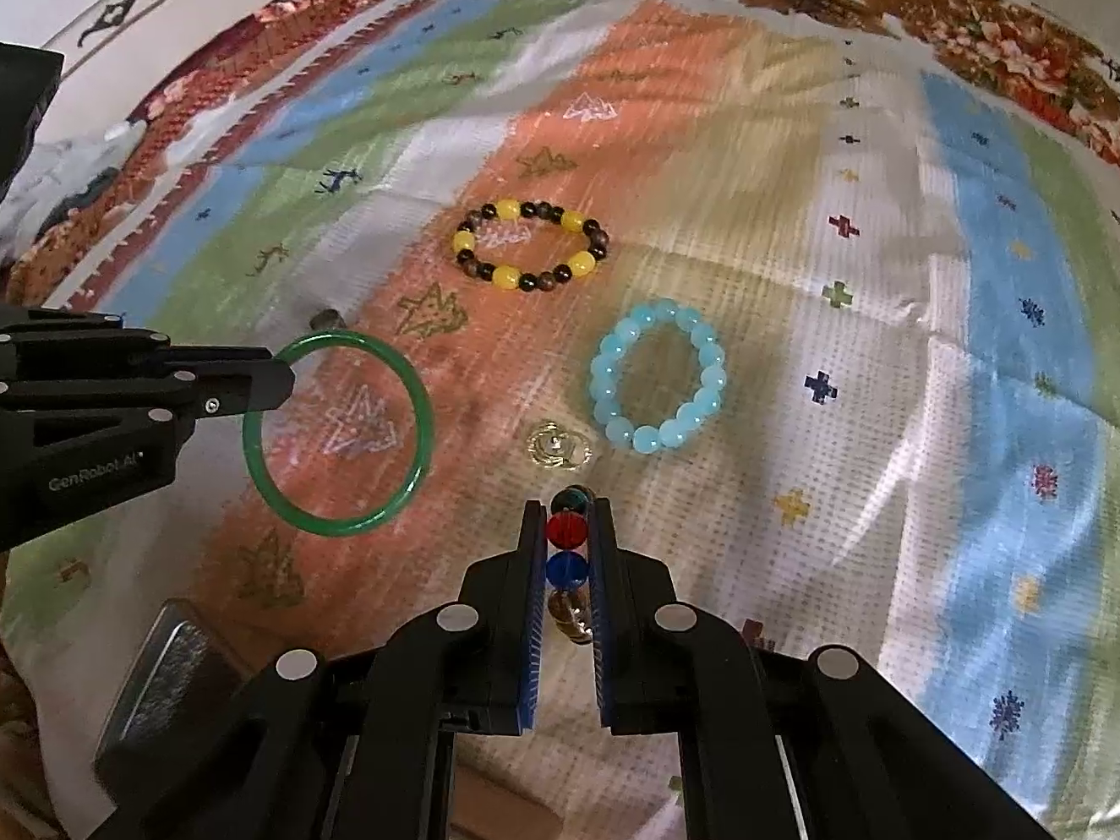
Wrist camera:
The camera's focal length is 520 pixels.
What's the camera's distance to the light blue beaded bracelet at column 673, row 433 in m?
0.21
